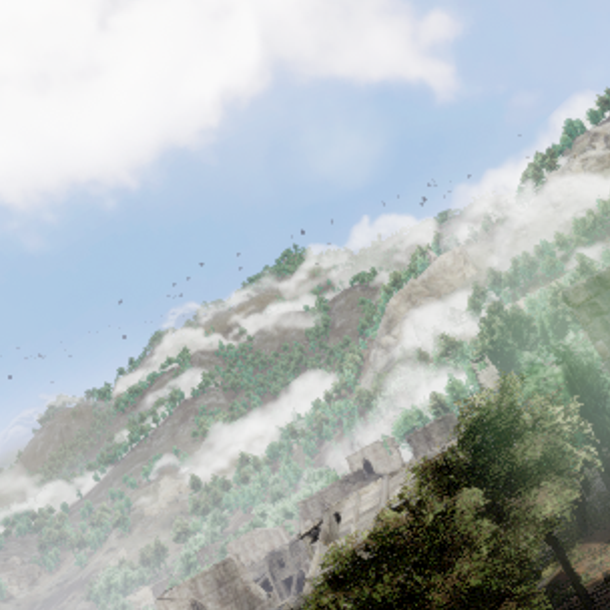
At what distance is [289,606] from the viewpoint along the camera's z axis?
3226 cm

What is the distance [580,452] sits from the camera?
24.9 m

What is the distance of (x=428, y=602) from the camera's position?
40.7ft

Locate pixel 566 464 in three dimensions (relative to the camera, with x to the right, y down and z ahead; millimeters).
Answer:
(9343, 5513, 22916)

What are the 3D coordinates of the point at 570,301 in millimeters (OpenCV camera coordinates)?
(5890, -77, 13682)

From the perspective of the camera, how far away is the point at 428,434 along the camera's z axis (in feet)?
236

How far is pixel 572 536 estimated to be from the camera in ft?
120

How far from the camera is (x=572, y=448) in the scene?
23.9 metres

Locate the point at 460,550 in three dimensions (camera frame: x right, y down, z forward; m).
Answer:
(3.61, 5.37, 15.30)

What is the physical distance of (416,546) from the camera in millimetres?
15385

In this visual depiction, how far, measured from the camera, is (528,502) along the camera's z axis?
15.6m

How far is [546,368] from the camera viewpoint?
105 ft
